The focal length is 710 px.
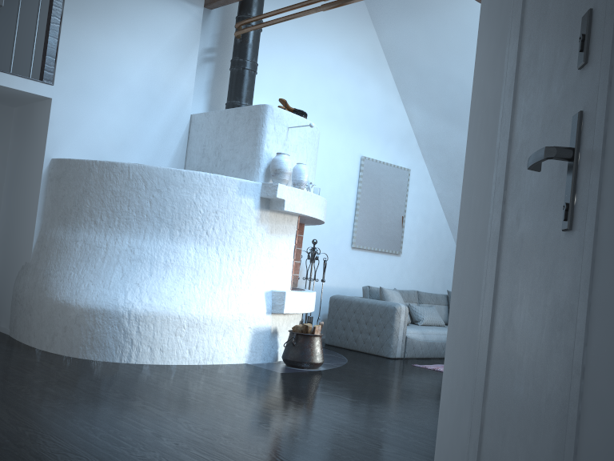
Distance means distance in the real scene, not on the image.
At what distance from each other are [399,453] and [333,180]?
561cm

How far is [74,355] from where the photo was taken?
216 inches

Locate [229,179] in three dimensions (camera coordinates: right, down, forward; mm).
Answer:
(-665, -438, 6144)

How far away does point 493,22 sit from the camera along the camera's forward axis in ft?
8.12

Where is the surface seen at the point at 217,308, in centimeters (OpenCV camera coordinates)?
(-75, 65, 593)

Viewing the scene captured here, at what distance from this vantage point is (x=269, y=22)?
6801 mm

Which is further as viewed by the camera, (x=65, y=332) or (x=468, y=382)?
(x=65, y=332)

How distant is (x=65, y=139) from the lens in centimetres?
639

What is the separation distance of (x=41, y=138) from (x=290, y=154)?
2.23 m

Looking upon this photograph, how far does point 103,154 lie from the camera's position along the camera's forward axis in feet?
21.8

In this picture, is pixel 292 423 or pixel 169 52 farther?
pixel 169 52

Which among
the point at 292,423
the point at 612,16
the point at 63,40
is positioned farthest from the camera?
the point at 63,40

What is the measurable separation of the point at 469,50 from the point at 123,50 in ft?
13.5

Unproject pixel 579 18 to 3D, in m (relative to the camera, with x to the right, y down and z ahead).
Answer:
(0.53, -0.42, 1.38)

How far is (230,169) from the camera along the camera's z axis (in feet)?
21.8

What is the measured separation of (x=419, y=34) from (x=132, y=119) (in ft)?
12.9

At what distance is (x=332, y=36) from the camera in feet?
28.8

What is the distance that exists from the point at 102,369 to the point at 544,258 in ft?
13.9

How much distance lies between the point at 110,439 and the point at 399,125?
7188 mm

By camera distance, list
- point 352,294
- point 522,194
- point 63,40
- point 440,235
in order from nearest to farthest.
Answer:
point 522,194, point 63,40, point 352,294, point 440,235

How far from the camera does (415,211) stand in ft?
32.6

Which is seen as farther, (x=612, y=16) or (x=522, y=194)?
(x=522, y=194)

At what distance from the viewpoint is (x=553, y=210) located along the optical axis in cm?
141
